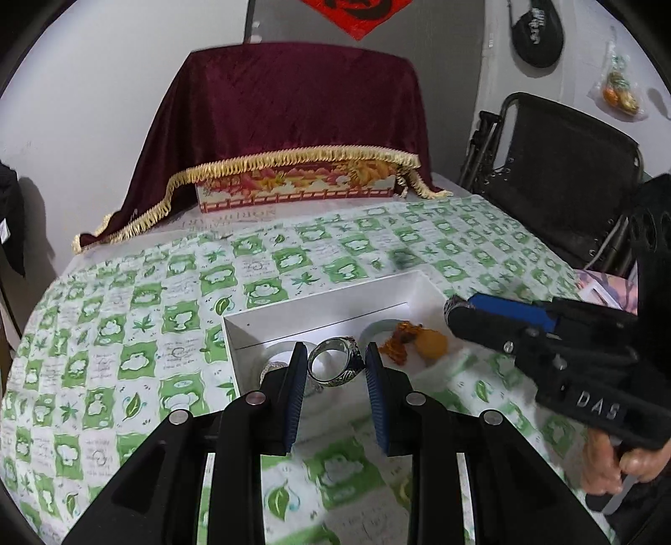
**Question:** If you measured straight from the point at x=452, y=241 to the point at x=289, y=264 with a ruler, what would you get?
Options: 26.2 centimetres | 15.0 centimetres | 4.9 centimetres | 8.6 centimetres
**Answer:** 26.2 centimetres

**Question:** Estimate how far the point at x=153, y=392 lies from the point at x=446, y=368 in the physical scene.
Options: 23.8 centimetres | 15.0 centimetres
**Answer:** 23.8 centimetres

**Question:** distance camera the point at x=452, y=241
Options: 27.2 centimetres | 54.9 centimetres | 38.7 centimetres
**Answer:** 38.7 centimetres

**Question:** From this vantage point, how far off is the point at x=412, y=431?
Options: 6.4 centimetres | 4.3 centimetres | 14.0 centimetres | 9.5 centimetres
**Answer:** 6.4 centimetres

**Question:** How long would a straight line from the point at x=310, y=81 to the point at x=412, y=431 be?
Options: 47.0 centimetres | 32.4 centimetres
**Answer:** 47.0 centimetres

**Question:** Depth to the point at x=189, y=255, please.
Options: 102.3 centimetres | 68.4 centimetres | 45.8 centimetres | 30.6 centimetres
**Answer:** 30.6 centimetres

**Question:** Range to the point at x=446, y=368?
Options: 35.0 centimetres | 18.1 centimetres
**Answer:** 18.1 centimetres

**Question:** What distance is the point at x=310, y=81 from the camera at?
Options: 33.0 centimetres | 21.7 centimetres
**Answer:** 33.0 centimetres

